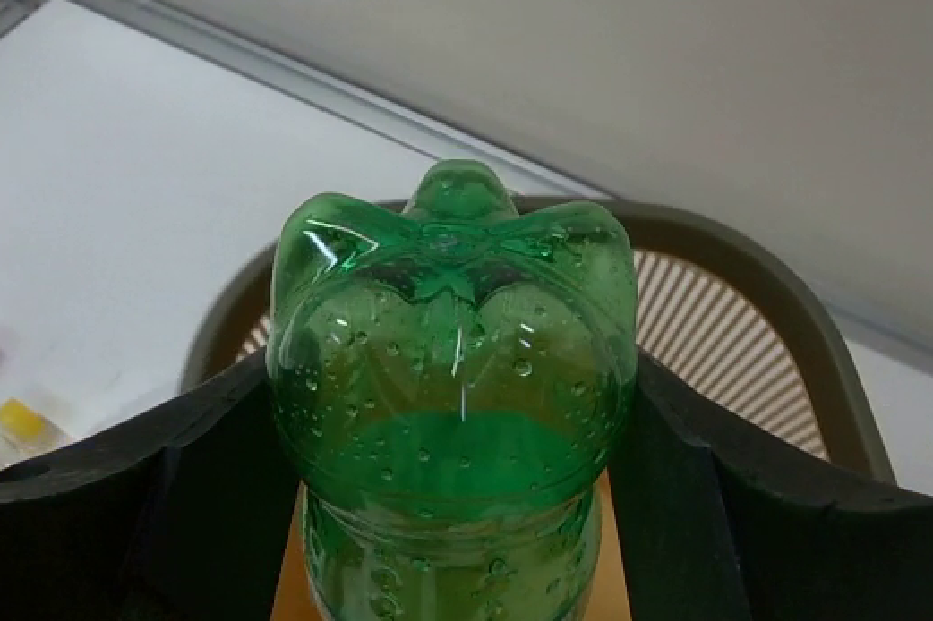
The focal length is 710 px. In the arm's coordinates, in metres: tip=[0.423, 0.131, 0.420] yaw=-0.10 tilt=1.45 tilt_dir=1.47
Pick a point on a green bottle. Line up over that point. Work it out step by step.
Green bottle: pixel (453, 353)
Spot straight below the gripper: (455, 348)
Error right in the picture ≈ 0.000 m
Error up in the picture ≈ -0.020 m
Picture right, in the arm's axes = (cos(yaw), sin(yaw)) = (cos(-0.10), sin(-0.10)) = (0.995, -0.100)
Picture up, in the arm's axes = (-sin(yaw), cos(yaw)) = (0.100, 0.995)
Move = error right × picture right + error up × picture up = 0.000 × (0.995, -0.100) + (-0.020) × (0.100, 0.995) = (-0.002, -0.020) m
Goal = tip + move = (0.423, 0.131) + (-0.002, -0.020) = (0.421, 0.111) m
Distance to move = √((-0.002)² + (-0.020)²) = 0.02010 m
Lined up already (within 0.02 m)? 0.02010 ≥ 0.02, so no
